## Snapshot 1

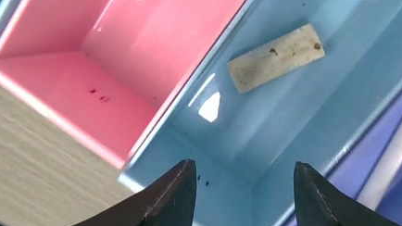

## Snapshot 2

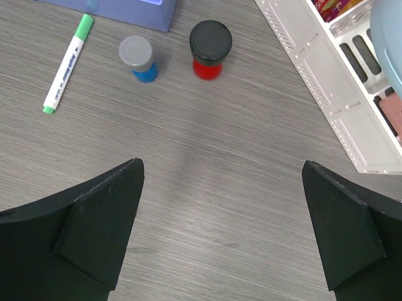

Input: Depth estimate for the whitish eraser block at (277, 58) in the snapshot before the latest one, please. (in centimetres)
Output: The depth of the whitish eraser block at (277, 58) in the snapshot before the latest one is 20.5 cm.
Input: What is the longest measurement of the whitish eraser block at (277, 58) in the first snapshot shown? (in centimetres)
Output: At its longest, the whitish eraser block at (277, 58) in the first snapshot shown measures roughly 5.4 cm.
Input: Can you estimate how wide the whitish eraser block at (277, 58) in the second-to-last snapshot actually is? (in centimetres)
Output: The whitish eraser block at (277, 58) in the second-to-last snapshot is roughly 2.0 cm across.
